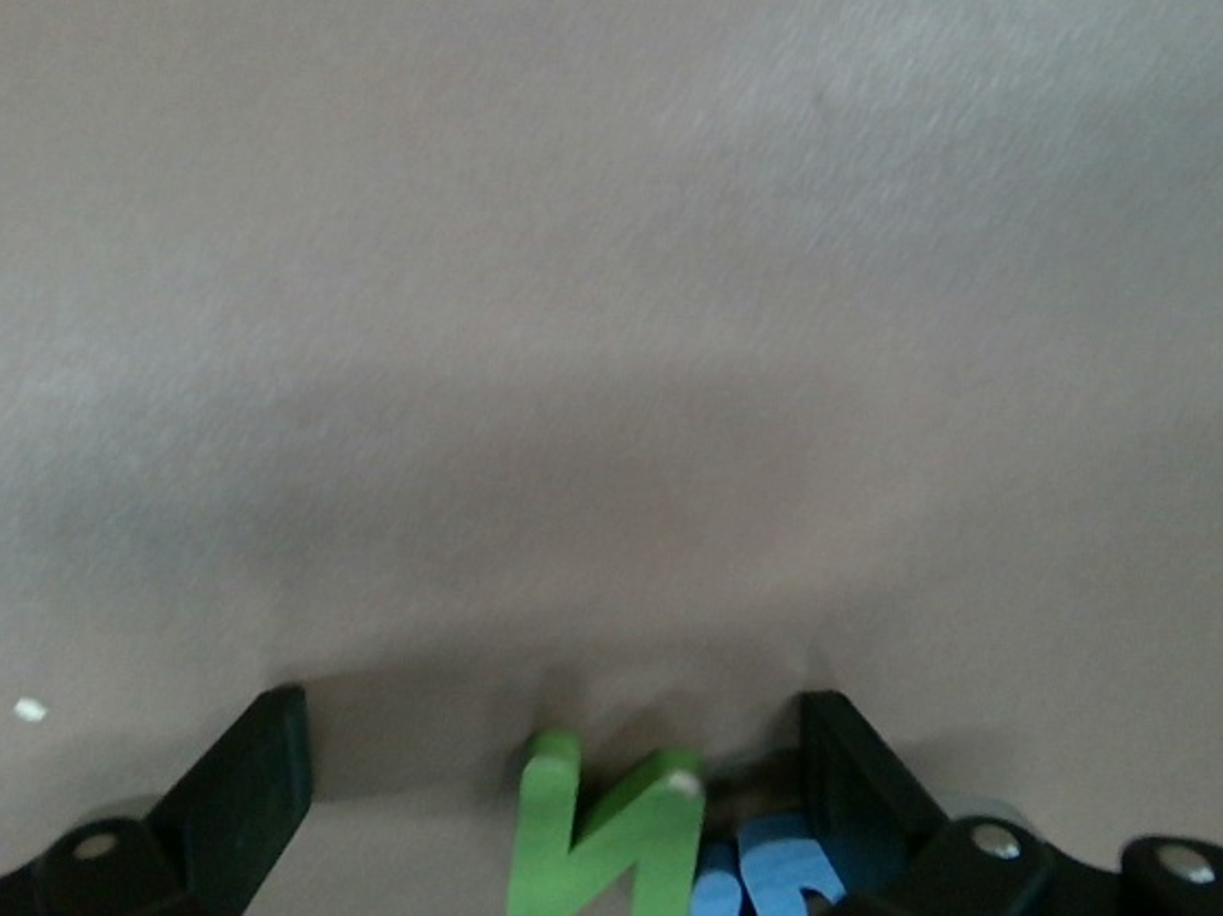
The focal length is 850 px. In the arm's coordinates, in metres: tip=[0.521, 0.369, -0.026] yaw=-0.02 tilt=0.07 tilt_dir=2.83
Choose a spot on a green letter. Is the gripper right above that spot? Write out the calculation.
Green letter: at (603, 833)
Where the gripper would land: (556, 702)
Gap right in the picture ≈ 0.011 m
Gap up in the picture ≈ -0.010 m
Picture right, in the arm's axes = (cos(yaw), sin(yaw)) = (cos(-0.02), sin(-0.02)) = (1.000, -0.020)
Picture up, in the arm's axes = (-sin(yaw), cos(yaw)) = (0.020, 1.000)
Move = gap right × picture right + gap up × picture up = 0.011 × (1.000, -0.020) + (-0.010) × (0.020, 1.000) = (0.011, -0.010) m
Goal = tip + move = (0.521, 0.369) + (0.011, -0.010) = (0.532, 0.359) m
Distance to move = √(0.011² + (-0.010)²) = 0.015 m
Lined up (within 0.02 m)? 0.015 < 0.02, so yes
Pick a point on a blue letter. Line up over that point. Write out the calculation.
Blue letter: at (772, 884)
Where the gripper would land: (556, 702)
Gap right in the picture ≈ 0.038 m
Gap up in the picture ≈ -0.017 m
Picture right, in the arm's axes = (cos(yaw), sin(yaw)) = (cos(-0.02), sin(-0.02)) = (1.000, -0.020)
Picture up, in the arm's axes = (-sin(yaw), cos(yaw)) = (0.020, 1.000)
Move = gap right × picture right + gap up × picture up = 0.038 × (1.000, -0.020) + (-0.017) × (0.020, 1.000) = (0.038, -0.018) m
Goal = tip + move = (0.521, 0.369) + (0.038, -0.018) = (0.559, 0.351) m
Distance to move = √(0.038² + (-0.018)²) = 0.042 m
Already lined up (within 0.02 m)? 0.042 ≥ 0.02, so no
